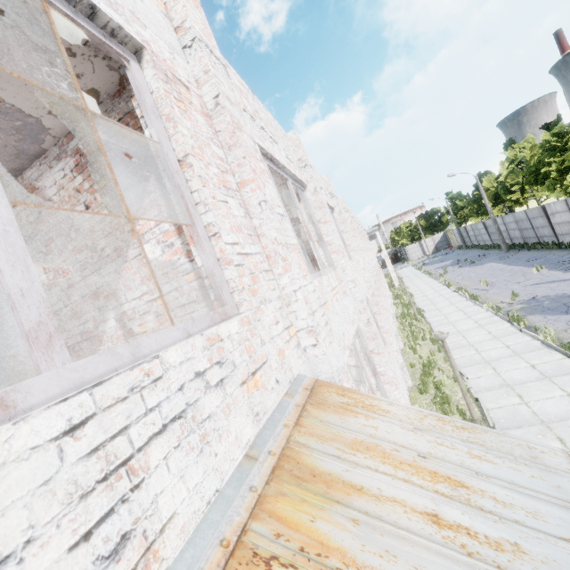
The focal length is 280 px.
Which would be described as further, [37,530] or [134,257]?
[134,257]

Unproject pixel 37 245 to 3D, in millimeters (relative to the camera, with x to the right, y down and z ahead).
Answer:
(-3003, -482, 3463)

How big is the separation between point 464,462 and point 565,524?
45 centimetres

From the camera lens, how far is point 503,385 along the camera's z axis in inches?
352

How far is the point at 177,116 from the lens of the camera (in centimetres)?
227

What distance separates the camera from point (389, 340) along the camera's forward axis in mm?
11281

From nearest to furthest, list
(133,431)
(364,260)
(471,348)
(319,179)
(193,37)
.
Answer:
(133,431), (193,37), (319,179), (471,348), (364,260)

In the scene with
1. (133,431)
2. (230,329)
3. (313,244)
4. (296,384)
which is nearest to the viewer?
(133,431)

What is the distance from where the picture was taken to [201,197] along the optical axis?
222 cm

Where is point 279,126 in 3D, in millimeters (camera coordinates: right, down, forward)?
(-131, -3588, 6469)

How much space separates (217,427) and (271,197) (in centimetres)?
235

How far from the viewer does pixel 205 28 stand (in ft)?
10.4

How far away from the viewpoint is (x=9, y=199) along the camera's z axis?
3527mm

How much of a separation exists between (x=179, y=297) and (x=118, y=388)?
1.90 meters

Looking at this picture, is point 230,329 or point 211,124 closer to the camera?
point 230,329

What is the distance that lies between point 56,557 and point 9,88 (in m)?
3.39

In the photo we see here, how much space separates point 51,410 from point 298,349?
2089mm

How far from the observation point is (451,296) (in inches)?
868

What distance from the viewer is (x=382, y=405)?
2.21 m

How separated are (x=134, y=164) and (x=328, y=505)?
127 inches

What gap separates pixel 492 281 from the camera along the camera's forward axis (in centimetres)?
2141

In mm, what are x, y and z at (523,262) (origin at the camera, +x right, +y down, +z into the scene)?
(19762, -1884, 23641)

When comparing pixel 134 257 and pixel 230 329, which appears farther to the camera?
pixel 134 257
